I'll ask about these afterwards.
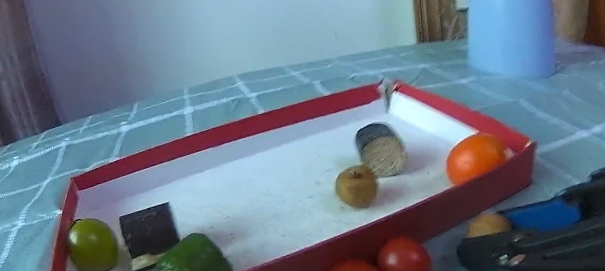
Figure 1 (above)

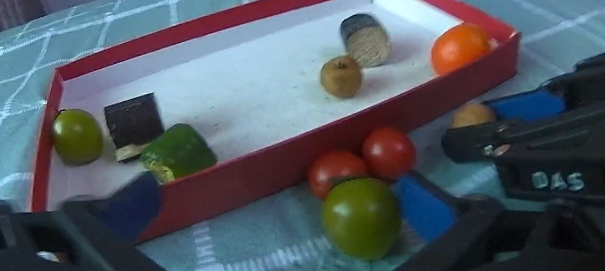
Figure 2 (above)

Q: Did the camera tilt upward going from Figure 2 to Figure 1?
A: yes
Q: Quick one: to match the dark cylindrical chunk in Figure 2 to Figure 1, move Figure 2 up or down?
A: down
